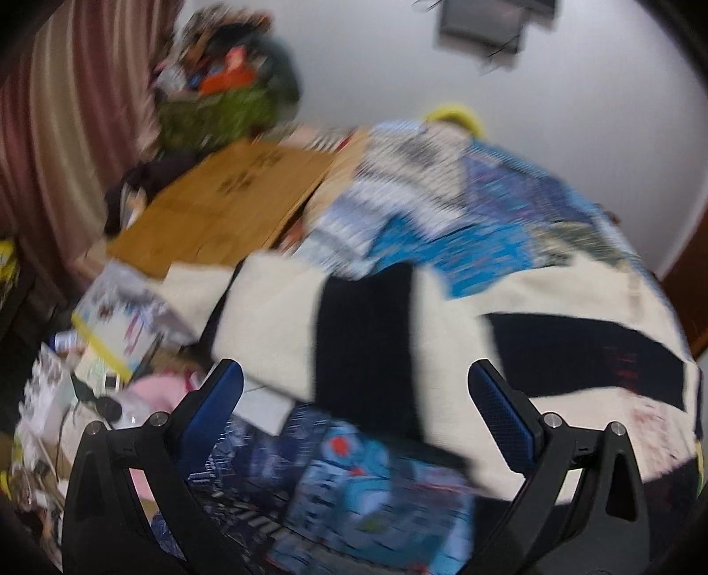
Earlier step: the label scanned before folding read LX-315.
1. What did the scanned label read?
LX-315
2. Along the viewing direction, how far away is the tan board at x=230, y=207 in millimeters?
443 mm
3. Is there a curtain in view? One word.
Yes
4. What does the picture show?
A gripper with two dark blue pads reaches toward a black-and-white garment on a patterned cover, with a cardboard sheet and clutter around it.
